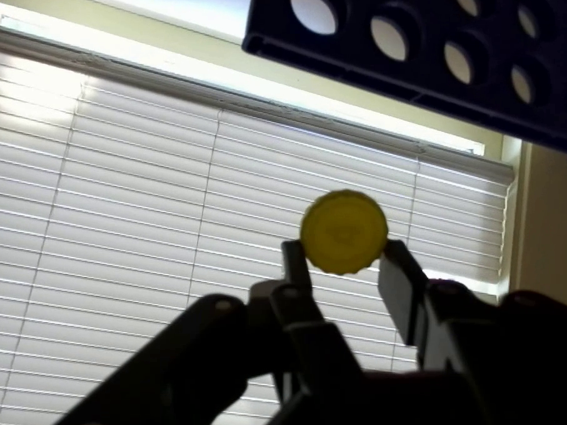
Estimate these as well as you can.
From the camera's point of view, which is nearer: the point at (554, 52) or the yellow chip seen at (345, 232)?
The yellow chip seen at (345, 232), it seems.
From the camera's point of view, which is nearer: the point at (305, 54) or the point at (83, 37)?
The point at (305, 54), it seems.
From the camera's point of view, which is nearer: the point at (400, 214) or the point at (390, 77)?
The point at (390, 77), it seems.
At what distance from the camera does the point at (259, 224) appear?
Roughly 0.661 meters.
